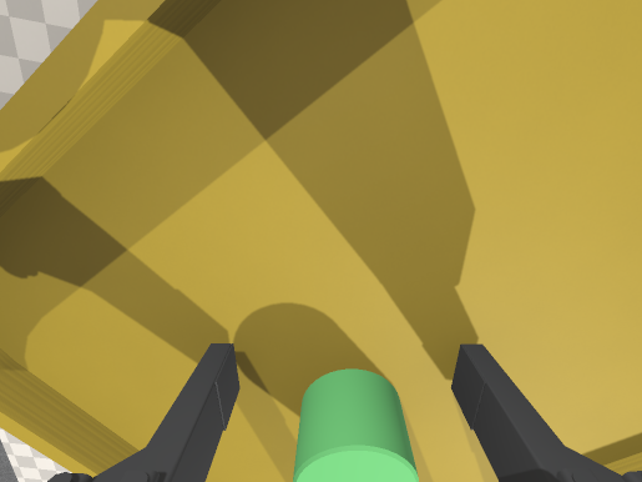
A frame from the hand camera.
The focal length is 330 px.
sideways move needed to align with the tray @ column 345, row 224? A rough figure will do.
Left 1 millimeter

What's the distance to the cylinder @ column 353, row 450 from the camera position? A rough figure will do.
Approximately 92 millimeters

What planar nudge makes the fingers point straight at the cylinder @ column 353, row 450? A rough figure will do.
Right 0 millimeters, down 4 millimeters

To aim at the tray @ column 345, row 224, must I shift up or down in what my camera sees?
Up

